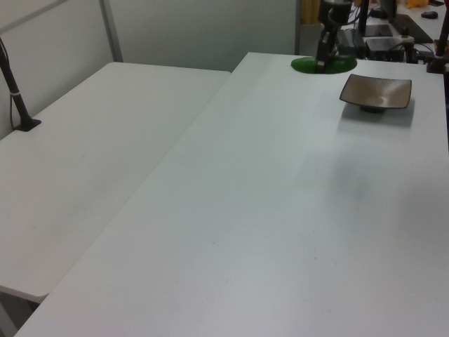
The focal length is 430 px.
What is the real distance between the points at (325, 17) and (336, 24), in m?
0.032
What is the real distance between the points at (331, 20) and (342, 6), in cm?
3.9
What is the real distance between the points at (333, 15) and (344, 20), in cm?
3.3
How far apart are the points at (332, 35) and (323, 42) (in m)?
0.051
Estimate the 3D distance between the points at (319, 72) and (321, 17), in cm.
13.9
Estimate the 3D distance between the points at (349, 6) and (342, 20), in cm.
3.5
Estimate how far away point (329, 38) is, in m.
1.024
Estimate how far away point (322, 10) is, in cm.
100.7
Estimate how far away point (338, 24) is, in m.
1.008
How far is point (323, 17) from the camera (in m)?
1.010
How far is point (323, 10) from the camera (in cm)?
100.4
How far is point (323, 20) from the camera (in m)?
1.013
